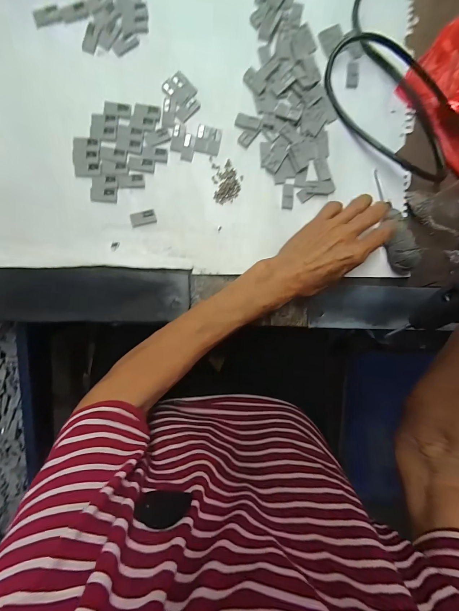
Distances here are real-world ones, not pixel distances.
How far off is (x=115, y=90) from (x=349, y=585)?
47.3 cm

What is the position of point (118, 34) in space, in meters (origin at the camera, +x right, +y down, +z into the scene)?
(-0.122, -0.298, 0.297)

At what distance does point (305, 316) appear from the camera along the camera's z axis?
0.322 metres

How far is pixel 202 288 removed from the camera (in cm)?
31.0

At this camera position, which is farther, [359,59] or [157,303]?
[359,59]

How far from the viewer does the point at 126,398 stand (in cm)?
23.2

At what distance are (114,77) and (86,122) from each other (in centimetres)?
6.0

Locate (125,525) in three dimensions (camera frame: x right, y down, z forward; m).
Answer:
(-0.063, 0.132, 0.162)

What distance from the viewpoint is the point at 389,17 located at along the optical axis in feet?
1.080

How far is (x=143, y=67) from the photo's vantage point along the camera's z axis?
0.298 meters

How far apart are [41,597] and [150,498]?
0.262 feet

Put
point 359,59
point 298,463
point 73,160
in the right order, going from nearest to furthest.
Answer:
point 298,463
point 73,160
point 359,59

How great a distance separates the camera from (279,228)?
310mm

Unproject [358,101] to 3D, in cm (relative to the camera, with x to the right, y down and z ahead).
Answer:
(15.4, -24.5, 32.4)

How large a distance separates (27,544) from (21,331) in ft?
1.053

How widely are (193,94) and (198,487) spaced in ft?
1.281

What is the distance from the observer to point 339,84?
12.64 inches

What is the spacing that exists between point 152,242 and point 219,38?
0.248 metres

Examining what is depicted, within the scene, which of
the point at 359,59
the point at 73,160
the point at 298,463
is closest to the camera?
the point at 298,463

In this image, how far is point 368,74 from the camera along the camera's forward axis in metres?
0.326

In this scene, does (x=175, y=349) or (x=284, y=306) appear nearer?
(x=175, y=349)

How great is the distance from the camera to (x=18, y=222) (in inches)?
11.40
